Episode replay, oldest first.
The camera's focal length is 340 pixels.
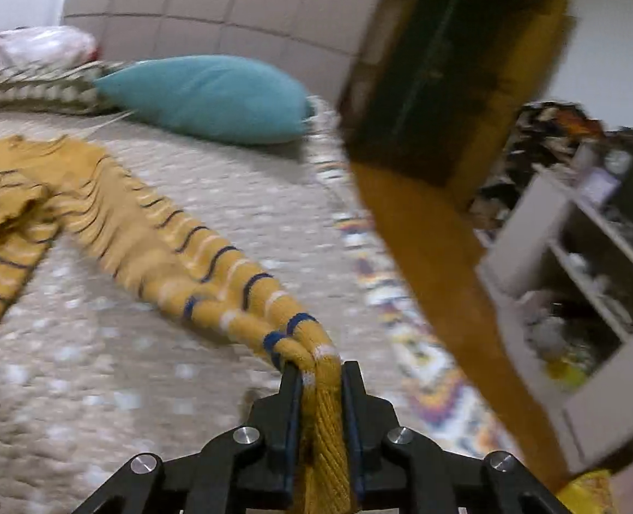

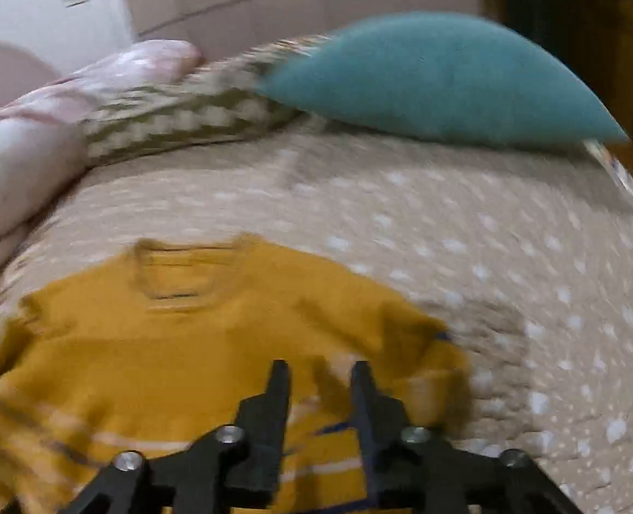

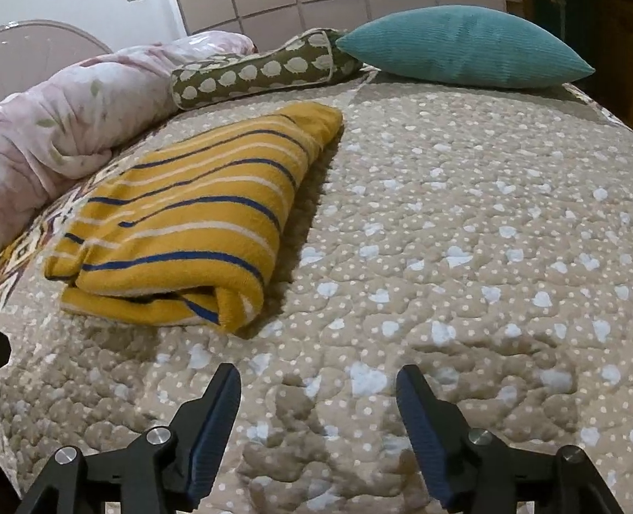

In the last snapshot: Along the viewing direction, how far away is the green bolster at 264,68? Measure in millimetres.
Roughly 575 millimetres from the viewpoint.
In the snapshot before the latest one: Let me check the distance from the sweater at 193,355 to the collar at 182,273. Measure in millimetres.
Somewhere around 110 millimetres.
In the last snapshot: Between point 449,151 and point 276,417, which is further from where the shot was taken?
That's point 449,151.
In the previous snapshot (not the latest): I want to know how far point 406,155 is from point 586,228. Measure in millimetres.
211 millimetres or so.
